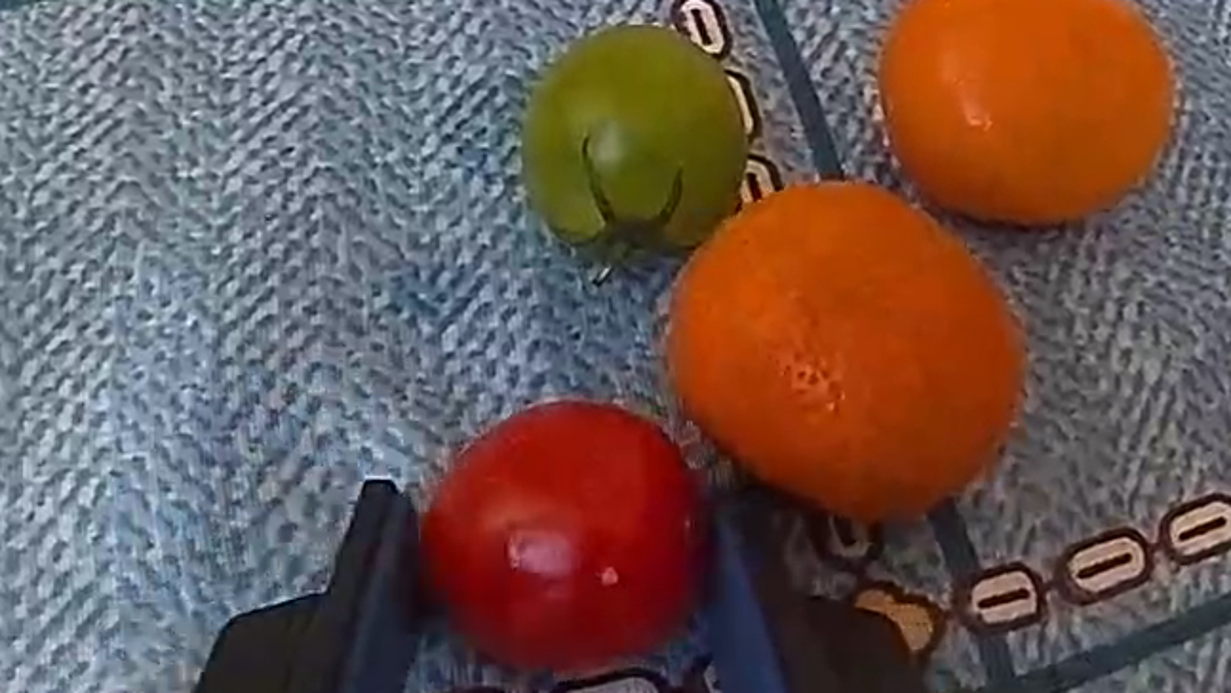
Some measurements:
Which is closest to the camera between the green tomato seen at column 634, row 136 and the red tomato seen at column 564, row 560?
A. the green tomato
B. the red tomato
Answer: B
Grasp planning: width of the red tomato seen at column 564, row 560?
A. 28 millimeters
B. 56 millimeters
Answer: A
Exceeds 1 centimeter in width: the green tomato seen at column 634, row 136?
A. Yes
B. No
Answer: A
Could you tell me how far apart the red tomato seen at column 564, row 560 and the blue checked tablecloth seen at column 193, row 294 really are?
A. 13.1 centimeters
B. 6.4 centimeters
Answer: B
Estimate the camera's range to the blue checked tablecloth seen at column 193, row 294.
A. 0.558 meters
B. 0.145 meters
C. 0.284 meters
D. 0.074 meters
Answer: B
